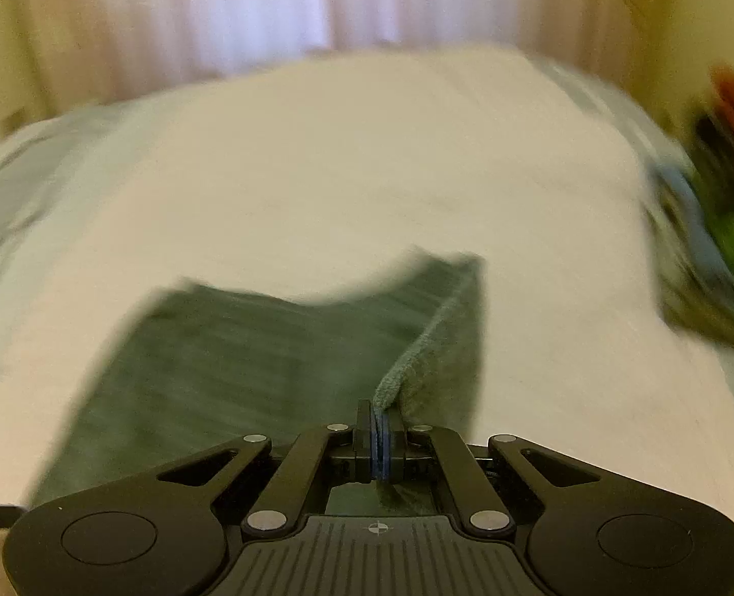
Operator: For the spot at (x=411, y=248) and the spot at (x=467, y=496), which is farther from the camera? Return JSON.
Robot: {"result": "spot at (x=411, y=248)"}
Operator: For the spot at (x=304, y=470) and the spot at (x=651, y=331), which is farther from the camera? Return JSON.
Robot: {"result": "spot at (x=651, y=331)"}
Operator: For the spot at (x=422, y=140) and the spot at (x=344, y=96), which is farther from the camera? Return JSON.
Robot: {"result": "spot at (x=344, y=96)"}
